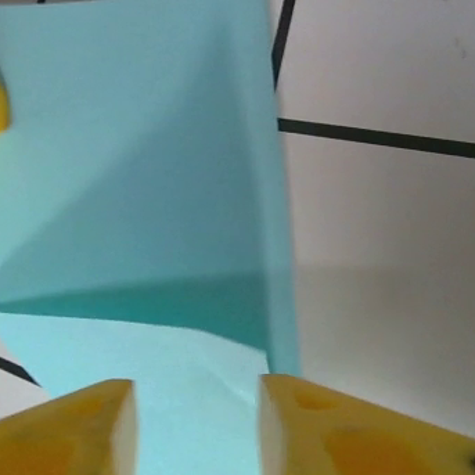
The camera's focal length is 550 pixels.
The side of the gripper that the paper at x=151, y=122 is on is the left.
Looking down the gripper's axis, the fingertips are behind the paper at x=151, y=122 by 106 mm.
